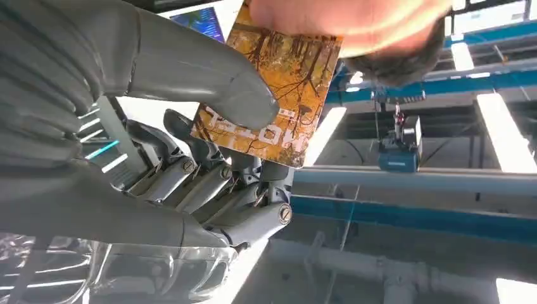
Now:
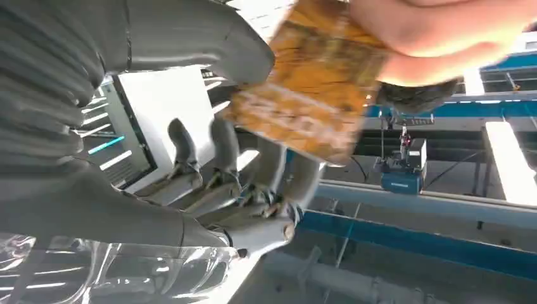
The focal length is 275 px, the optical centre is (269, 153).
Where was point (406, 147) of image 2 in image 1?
[401, 125]
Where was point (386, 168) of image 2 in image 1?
[382, 149]
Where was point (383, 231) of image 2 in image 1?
[384, 210]
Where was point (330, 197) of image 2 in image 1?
[329, 182]
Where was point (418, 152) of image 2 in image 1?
[413, 130]
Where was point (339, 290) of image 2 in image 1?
[346, 271]
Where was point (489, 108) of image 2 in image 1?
[479, 81]
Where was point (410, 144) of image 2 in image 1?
[404, 122]
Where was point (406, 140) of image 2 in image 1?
[400, 119]
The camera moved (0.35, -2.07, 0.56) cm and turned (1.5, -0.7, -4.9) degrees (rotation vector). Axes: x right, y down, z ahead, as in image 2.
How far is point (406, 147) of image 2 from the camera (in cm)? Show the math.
In image 1: (401, 125)
Lens distortion: small
With the camera's turn undone = (401, 125) rotated by (-1.5, 0.7, 4.9) degrees = (407, 144)
Parallax in y = 144 - 147 = -3 px, too small to triangulate
Estimated depth ≈ 187.6 cm
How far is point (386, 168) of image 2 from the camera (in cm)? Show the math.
In image 1: (382, 149)
Lens distortion: small
With the camera's turn undone = (382, 149) rotated by (-1.5, 0.7, 4.9) degrees = (386, 166)
Parallax in y = 166 - 168 = -2 px, too small to triangulate
Estimated depth ≈ 198.4 cm
